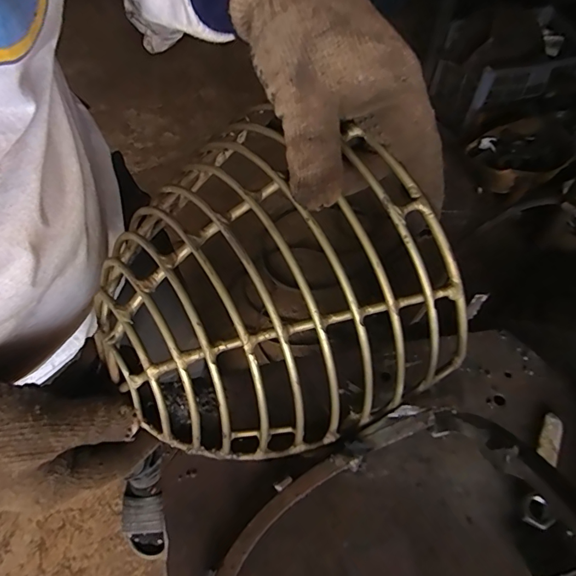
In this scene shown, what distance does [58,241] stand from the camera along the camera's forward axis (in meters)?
0.27

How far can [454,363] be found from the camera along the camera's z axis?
271 mm

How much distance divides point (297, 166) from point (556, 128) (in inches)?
54.59

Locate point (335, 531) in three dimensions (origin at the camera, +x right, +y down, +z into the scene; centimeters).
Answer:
(2.9, 14.7, 25.6)

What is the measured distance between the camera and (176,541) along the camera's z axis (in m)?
0.25

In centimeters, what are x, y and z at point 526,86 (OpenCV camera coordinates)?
(80.0, -67.6, 142.0)

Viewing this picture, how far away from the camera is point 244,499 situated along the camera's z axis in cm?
26.2

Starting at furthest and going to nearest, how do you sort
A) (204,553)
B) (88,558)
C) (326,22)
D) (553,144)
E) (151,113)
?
(151,113), (553,144), (88,558), (204,553), (326,22)

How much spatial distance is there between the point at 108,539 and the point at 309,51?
110.9cm

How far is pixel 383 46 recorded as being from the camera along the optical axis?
212 mm

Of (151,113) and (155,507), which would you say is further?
(151,113)

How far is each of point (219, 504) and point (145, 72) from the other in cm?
178.6

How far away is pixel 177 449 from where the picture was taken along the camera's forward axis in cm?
27.6

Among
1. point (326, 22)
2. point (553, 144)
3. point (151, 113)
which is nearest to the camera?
point (326, 22)

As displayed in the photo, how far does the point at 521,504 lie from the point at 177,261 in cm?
25.1

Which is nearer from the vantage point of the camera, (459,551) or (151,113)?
(459,551)

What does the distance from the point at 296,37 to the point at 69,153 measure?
0.532 feet

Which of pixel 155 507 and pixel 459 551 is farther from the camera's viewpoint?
pixel 155 507

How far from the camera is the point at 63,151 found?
10.66 inches

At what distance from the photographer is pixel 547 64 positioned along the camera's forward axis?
4.671 ft

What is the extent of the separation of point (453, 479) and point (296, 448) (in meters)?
0.10

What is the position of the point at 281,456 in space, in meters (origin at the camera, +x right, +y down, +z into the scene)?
(-0.004, 0.108, 0.272)

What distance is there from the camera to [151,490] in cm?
95.6
